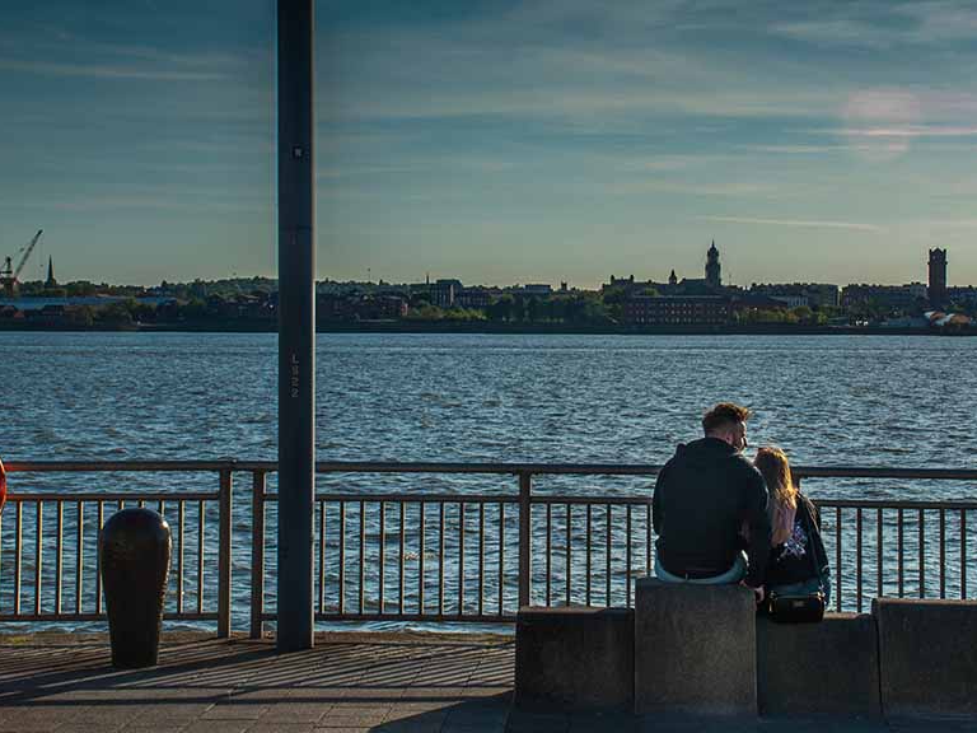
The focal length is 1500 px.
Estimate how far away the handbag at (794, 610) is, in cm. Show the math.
Endpoints: (763, 609), (825, 608)
True span ≈ 33.8 cm
Span in the image = √((825 − 763)² + (609 − 608)²) = 62 px
Depth = focal length × true span / span in the image = 1500 × 33.8 / 62 = 817.7 cm
